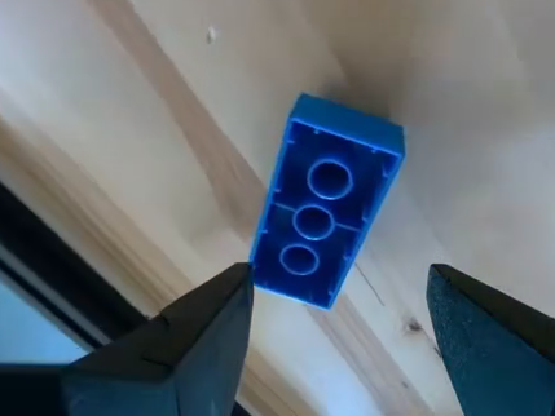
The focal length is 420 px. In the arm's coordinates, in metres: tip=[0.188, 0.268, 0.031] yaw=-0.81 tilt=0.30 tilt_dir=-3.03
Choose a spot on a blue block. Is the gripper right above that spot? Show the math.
Blue block: pixel (342, 145)
Where the gripper would land: (356, 234)
Offset right in the picture ~ -0.006 m
Offset up in the picture ~ 0.029 m
Picture right, in the arm's axes = (cos(yaw), sin(yaw)) = (cos(-0.81), sin(-0.81)) = (0.689, -0.724)
Picture up, in the arm's axes = (-sin(yaw), cos(yaw)) = (0.724, 0.689)
Move = offset right * picture right + offset up * picture up = -0.006 * (0.689, -0.724) + 0.029 * (0.724, 0.689) = (0.017, 0.024) m
Goal = tip + move = (0.188, 0.268) + (0.017, 0.024) = (0.205, 0.292) m
Distance to move = sqrt(0.017**2 + 0.024**2) = 0.029 m
Lined up (within 0.02 m)? 0.029 >= 0.02, so no
